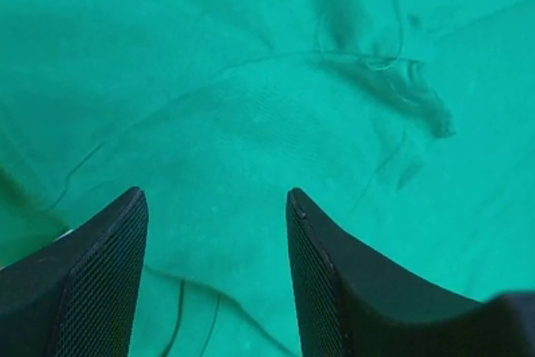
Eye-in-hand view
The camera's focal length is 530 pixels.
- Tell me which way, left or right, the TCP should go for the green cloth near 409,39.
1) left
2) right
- 2
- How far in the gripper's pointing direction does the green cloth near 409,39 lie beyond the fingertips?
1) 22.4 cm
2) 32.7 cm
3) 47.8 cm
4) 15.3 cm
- 4
